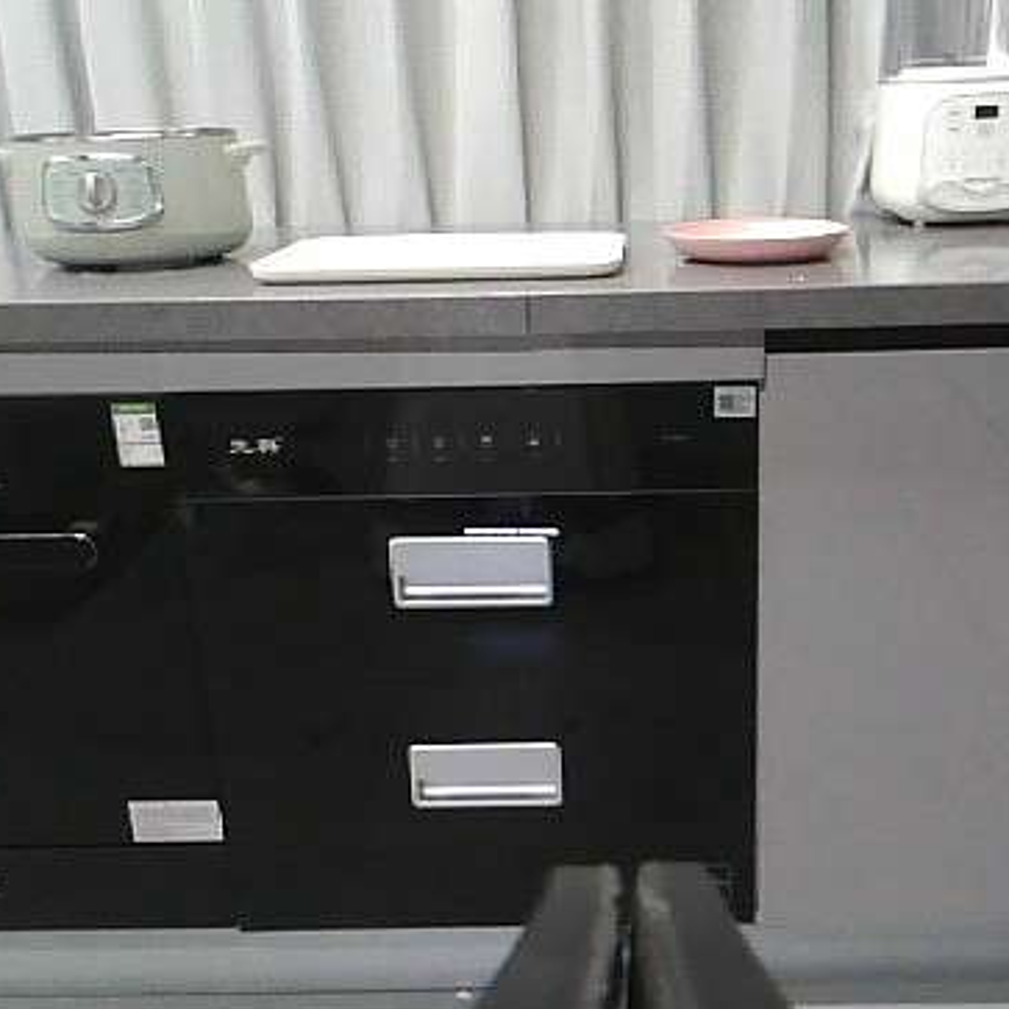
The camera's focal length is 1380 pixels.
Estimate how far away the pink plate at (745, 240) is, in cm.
142.9
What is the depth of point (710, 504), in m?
1.371
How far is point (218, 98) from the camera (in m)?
1.823
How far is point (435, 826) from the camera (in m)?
1.526
